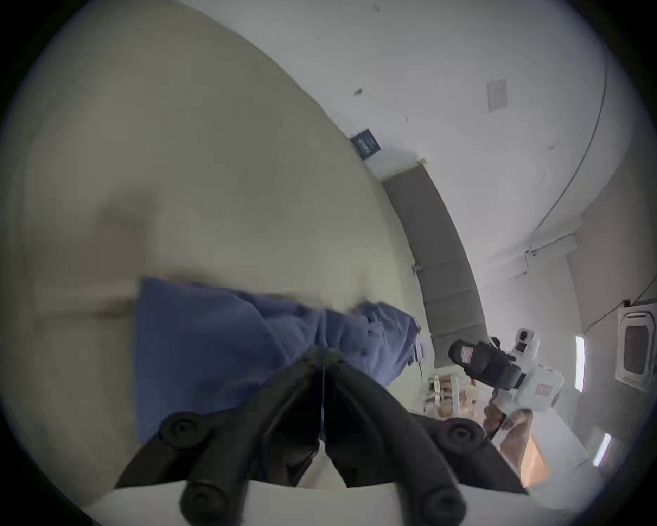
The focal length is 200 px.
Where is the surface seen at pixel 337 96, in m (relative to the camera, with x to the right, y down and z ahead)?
(0.040, -0.749, 0.695)

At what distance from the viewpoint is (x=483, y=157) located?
1067 mm

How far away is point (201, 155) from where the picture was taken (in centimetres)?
14.4

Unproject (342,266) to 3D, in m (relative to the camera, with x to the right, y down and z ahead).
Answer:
(0.022, 0.006, 0.321)

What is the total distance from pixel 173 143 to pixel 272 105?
283 mm

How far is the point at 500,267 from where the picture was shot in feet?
12.654

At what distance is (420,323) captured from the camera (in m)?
0.739

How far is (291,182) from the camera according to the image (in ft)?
0.890

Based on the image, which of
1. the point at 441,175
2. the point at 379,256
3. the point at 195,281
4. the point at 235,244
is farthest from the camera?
the point at 441,175

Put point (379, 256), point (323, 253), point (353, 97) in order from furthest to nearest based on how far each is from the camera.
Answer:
point (353, 97) → point (379, 256) → point (323, 253)

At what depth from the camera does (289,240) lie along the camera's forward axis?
0.223m

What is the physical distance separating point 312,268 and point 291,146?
8.99 inches

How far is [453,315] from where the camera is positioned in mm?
769

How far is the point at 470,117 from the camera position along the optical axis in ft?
2.505

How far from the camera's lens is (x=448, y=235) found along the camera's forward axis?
2.877ft

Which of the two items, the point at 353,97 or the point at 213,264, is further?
the point at 353,97

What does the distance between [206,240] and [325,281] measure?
16.1 cm

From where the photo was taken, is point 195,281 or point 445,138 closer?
point 195,281

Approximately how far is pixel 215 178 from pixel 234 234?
0.190ft

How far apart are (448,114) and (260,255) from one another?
4.116 feet

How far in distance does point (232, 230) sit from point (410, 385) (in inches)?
25.05

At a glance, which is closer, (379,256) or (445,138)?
(379,256)

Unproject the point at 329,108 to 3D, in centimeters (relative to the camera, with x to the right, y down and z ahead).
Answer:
(0.4, -71.9, 75.3)
